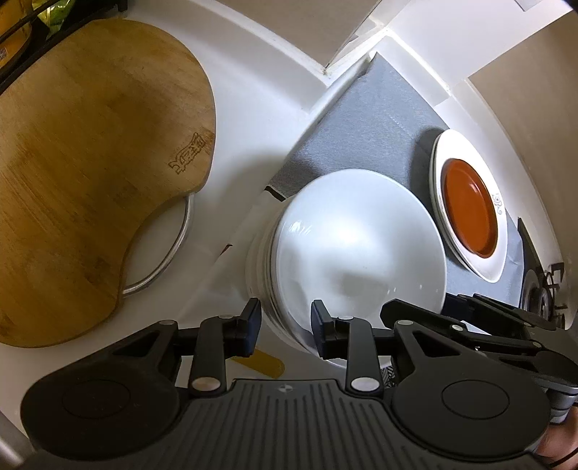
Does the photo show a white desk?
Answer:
yep
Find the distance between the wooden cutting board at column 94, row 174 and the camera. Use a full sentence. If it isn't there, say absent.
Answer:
Looking through the camera, the wooden cutting board at column 94, row 174 is about 16.2 centimeters away.
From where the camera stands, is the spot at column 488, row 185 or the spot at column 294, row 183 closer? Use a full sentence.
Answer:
Measured from the camera, the closer of the spot at column 488, row 185 and the spot at column 294, row 183 is the spot at column 294, row 183.
